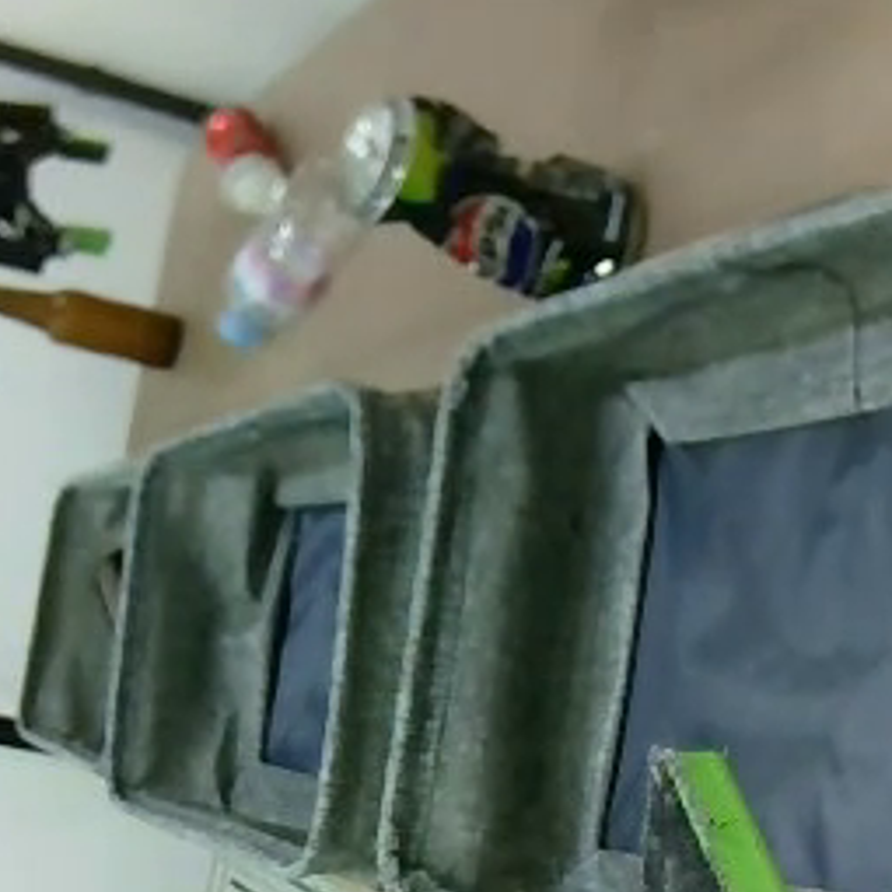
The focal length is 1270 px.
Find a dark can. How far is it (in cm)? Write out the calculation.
Position in the image: (547, 225)
Edges: (462, 262), (507, 156)
Size in pixels = sqrt((507 - 462)**2 + (262 - 156)**2) = 115 px
Actual size ~ 5.0 cm
Distance from the camera = focal length * actual size / size in pixels = 1270 * 5.0 / 115 = 55.2 cm
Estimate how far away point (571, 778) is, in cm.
46.9
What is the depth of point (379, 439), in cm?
53.4
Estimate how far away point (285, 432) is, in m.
0.667
